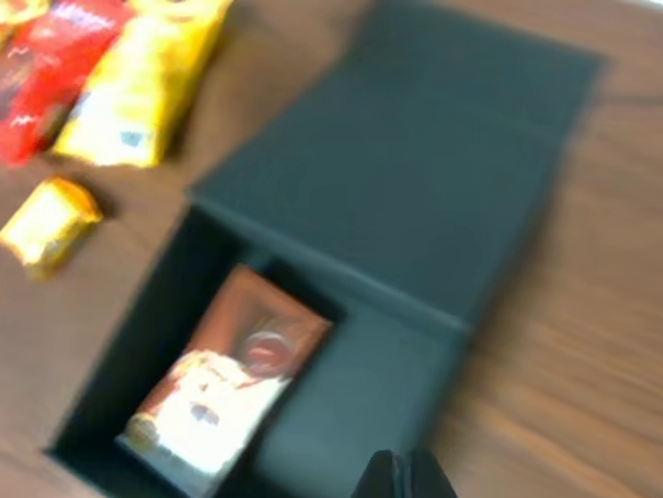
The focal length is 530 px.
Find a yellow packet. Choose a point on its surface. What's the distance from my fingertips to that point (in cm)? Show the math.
Where the fingertips would meet: pixel (394, 489), depth ≈ 9.5 cm
Yellow packet: pixel (135, 99), depth ≈ 42.1 cm
Ahead = object depth - fingertip depth = 42.1 - 9.5 = 32.6 cm
Right of the fingertips ≈ -20.7 cm
Down from the fingertips ≈ -18.9 cm
Total distance = √(ahead² + right² + down²) = √(32.6² + (-20.7)² + (-18.9)²) = 43.0 cm
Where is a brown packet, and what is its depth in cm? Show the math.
Position in the image: (187, 434)
Opposite edges: (161, 473), (284, 293)
Apparent size = √((284 - 161)² + (473 - 293)²) = 218 px
True size ≈ 14.6 cm
Distance from the camera = focal length · true size / apparent size = 530 · 14.6 / 218 = 35.5 cm
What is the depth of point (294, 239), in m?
0.321
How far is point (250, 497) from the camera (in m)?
0.372
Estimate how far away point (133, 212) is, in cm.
44.1
